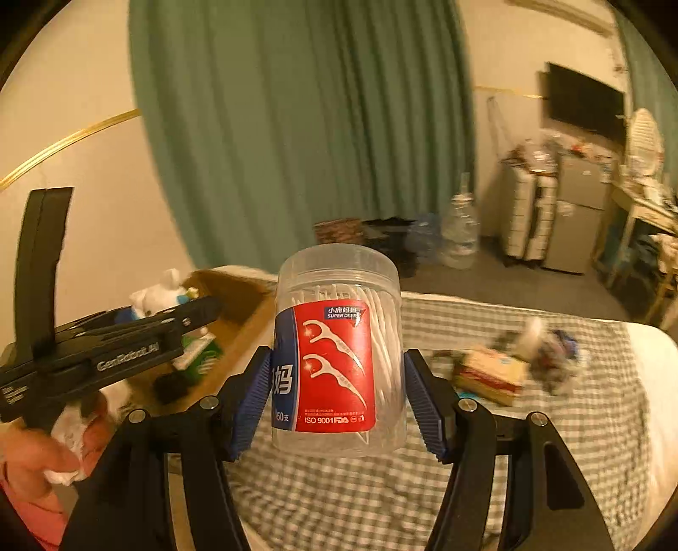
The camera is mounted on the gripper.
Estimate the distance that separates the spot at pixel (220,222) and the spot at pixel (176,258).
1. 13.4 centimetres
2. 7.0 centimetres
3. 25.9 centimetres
3

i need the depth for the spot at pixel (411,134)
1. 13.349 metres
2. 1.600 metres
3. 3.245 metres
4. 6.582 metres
2

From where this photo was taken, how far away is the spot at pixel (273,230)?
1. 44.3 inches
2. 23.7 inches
1

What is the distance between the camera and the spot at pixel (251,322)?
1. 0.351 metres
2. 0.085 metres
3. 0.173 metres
1

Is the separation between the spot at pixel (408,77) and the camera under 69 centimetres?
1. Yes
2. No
2

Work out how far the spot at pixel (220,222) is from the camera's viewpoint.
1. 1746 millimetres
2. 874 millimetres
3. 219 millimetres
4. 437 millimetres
2

